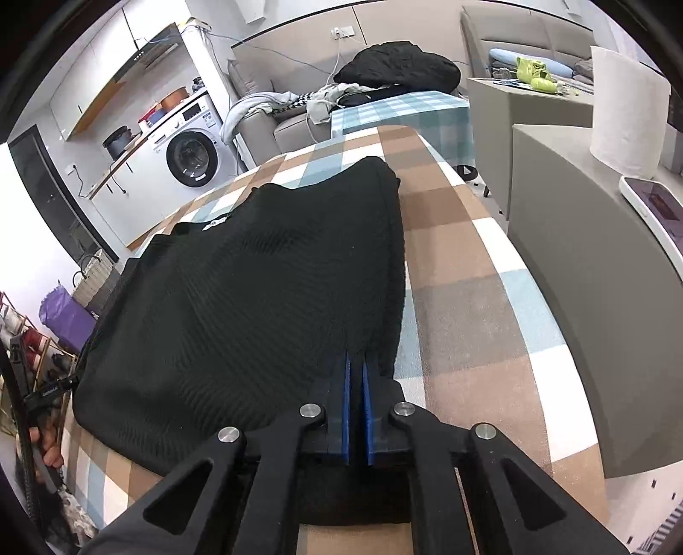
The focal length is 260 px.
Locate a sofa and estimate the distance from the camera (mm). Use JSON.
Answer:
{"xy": [278, 124], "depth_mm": 1439}

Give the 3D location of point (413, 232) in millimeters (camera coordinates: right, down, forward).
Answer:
(54, -52, 214)

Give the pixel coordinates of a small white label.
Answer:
[214, 223]

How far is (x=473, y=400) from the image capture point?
11.7 cm

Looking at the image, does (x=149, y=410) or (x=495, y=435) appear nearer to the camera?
(x=495, y=435)

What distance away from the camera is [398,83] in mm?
1148

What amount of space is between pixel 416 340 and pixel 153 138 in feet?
7.711

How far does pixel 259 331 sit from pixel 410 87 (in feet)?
5.336

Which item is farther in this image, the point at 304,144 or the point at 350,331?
the point at 304,144

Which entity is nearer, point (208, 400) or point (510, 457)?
point (510, 457)

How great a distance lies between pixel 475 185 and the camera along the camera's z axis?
942 mm

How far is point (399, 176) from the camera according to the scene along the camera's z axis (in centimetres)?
28.6

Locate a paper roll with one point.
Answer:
(626, 111)

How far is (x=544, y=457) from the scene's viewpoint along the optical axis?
0.082 meters

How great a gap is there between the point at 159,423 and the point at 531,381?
255 millimetres

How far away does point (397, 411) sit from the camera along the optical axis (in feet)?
0.249

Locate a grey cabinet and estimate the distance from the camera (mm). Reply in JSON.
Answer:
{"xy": [568, 265], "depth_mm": 187}

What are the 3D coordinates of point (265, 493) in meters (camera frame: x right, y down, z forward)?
(-0.020, 0.047, 0.045)

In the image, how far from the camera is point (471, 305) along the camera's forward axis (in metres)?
0.154

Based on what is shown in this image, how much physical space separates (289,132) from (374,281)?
1641mm

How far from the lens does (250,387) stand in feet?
0.498
